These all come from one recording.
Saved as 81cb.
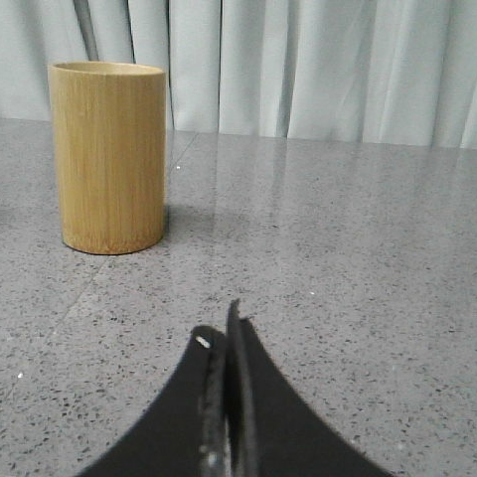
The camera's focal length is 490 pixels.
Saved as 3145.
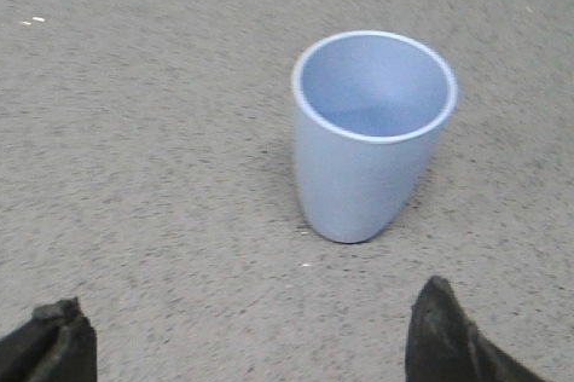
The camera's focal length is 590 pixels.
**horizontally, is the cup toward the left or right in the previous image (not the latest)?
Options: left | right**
left

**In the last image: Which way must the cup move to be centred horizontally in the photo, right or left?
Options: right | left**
left

